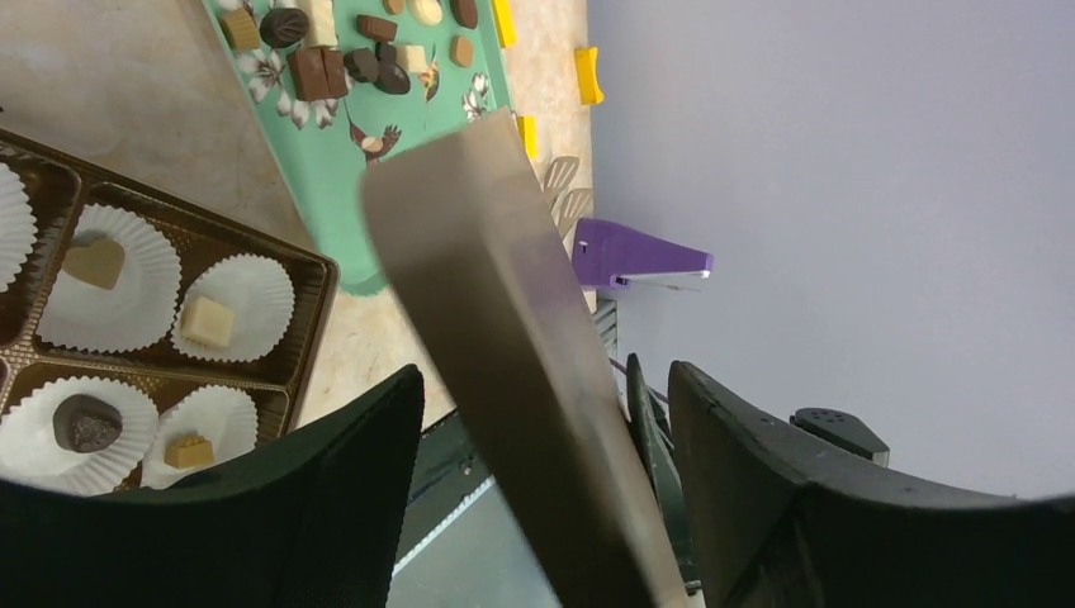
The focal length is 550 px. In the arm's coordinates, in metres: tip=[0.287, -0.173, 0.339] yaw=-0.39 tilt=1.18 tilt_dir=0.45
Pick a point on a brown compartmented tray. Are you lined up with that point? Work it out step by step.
Brown compartmented tray: pixel (69, 184)
Spot straight below the gripper: (88, 306)
Gap right in the picture: about -0.011 m
Gap up in the picture: about 0.065 m
Picture right, in the arm's axes = (cos(yaw), sin(yaw)) = (cos(-0.39), sin(-0.39)) = (0.925, -0.380)
Picture up, in the arm's axes = (-sin(yaw), cos(yaw)) = (0.380, 0.925)
Move = gap right * picture right + gap up * picture up = -0.011 * (0.925, -0.380) + 0.065 * (0.380, 0.925) = (0.015, 0.064) m
Target = tip + move = (0.287, -0.173) + (0.015, 0.064) = (0.302, -0.109) m
Distance to move = sqrt(0.015^2 + 0.064^2) = 0.066 m
Lined up (within 0.02 m)? 0.066 >= 0.02, so no
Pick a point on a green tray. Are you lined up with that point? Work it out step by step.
Green tray: pixel (315, 129)
Spot straight below the gripper: (88, 306)
Gap right in the picture: about 0.161 m
Gap up in the picture: about 0.124 m
Picture right, in the arm's axes = (cos(yaw), sin(yaw)) = (cos(-0.39), sin(-0.39)) = (0.925, -0.380)
Picture up, in the arm's axes = (-sin(yaw), cos(yaw)) = (0.380, 0.925)
Move = gap right * picture right + gap up * picture up = 0.161 * (0.925, -0.380) + 0.124 * (0.380, 0.925) = (0.196, 0.054) m
Target = tip + move = (0.287, -0.173) + (0.196, 0.054) = (0.483, -0.119) m
Distance to move = sqrt(0.196^2 + 0.054^2) = 0.203 m
Lined up (within 0.02 m)? 0.203 >= 0.02, so no
